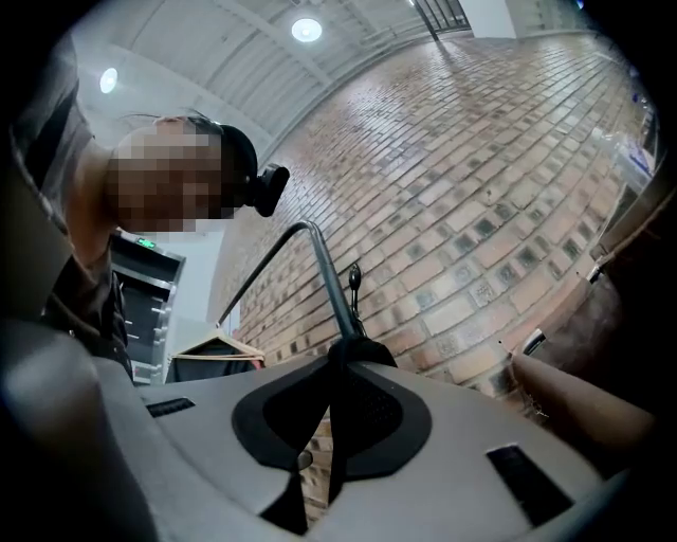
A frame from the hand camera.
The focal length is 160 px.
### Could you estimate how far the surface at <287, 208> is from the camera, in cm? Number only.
111.6

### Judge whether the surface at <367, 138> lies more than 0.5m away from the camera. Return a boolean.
True

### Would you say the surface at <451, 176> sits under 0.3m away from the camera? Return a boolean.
False

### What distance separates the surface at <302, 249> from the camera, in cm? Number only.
79.3

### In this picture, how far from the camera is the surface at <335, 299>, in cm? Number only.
24.7

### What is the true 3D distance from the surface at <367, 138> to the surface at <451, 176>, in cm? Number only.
64.7

